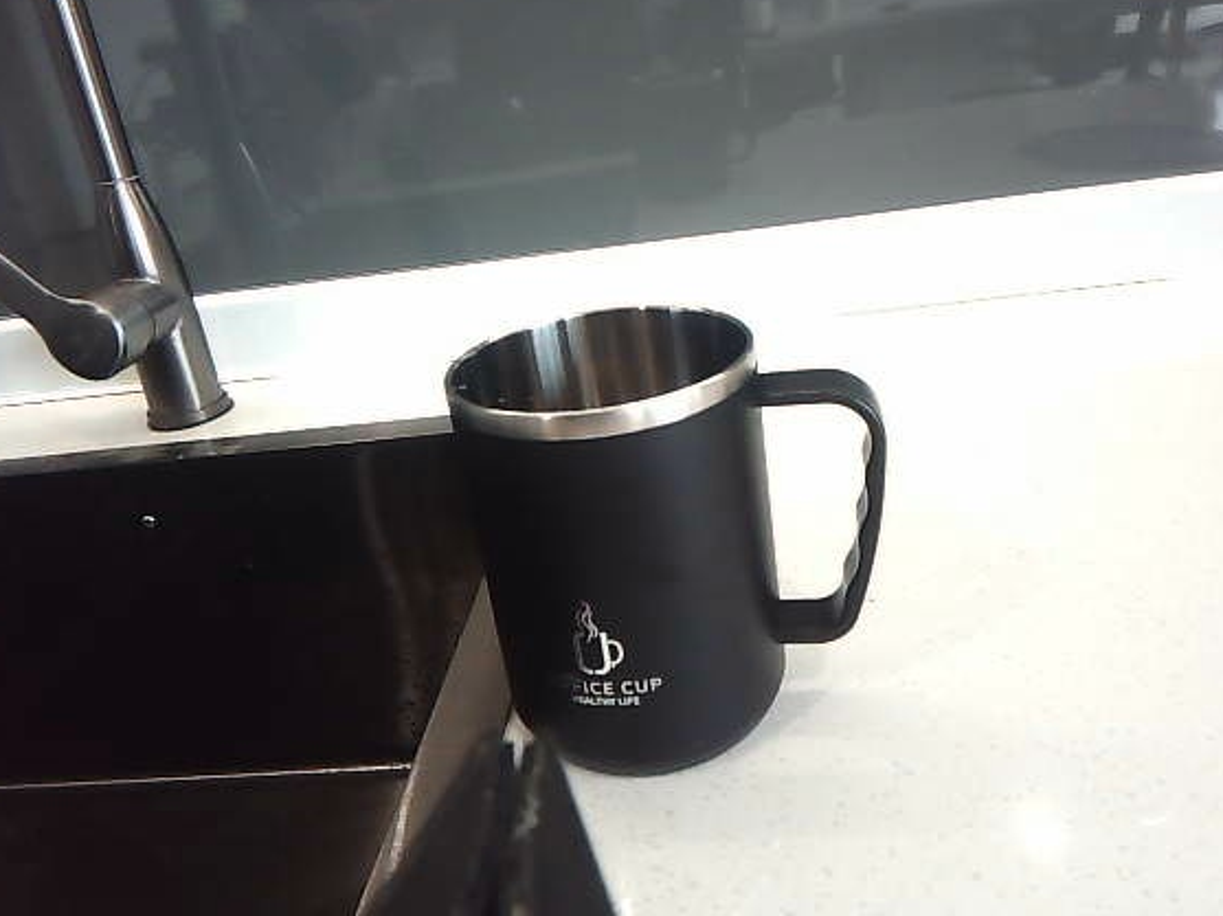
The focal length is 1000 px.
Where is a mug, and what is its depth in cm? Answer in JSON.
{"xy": [637, 545], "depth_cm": 24.3}
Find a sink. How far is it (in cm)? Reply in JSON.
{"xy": [141, 611], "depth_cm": 54.9}
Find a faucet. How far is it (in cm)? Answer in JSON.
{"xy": [148, 249], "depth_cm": 56.2}
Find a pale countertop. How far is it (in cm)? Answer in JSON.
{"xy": [1046, 589], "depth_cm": 32.6}
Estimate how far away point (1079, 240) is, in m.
0.573
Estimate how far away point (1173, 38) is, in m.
0.547
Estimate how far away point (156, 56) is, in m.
0.595
